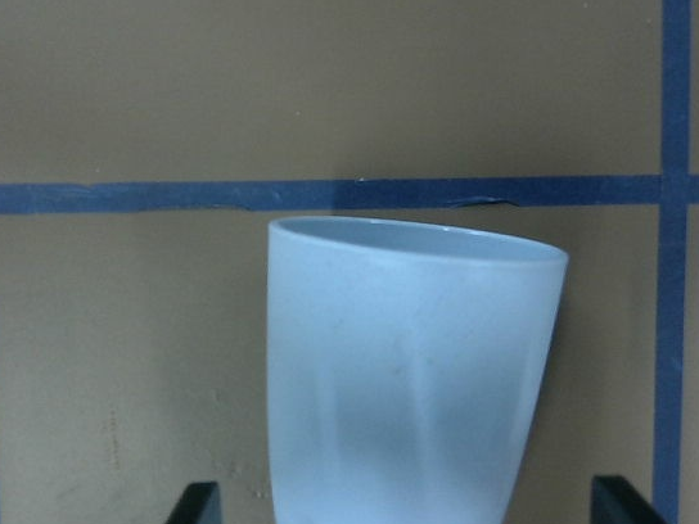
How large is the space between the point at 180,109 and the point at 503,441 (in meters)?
0.142

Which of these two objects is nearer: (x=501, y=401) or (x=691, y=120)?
(x=501, y=401)

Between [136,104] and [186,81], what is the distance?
0.018 m

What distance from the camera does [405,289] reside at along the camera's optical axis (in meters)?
0.145

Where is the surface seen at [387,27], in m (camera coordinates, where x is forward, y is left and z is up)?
(0.195, -0.012, 0.076)

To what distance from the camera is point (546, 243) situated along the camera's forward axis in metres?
0.201

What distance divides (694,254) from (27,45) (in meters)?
0.231

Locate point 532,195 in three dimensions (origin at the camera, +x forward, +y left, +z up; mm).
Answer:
(200, -61, 22)

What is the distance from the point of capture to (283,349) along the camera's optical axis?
166 mm

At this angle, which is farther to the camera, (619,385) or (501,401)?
(619,385)

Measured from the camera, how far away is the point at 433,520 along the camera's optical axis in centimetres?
15.4

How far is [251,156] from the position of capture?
19.6cm

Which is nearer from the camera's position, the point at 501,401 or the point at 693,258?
the point at 501,401

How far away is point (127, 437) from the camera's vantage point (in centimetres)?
20.1

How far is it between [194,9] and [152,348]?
0.364ft

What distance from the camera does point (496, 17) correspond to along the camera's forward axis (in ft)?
0.643

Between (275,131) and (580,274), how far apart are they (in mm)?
113

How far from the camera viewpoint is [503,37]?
197mm

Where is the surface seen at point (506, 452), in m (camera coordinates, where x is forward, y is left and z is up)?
(0.167, -0.045, -0.054)

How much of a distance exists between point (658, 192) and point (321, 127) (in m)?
0.116

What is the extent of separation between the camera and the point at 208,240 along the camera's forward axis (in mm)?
197
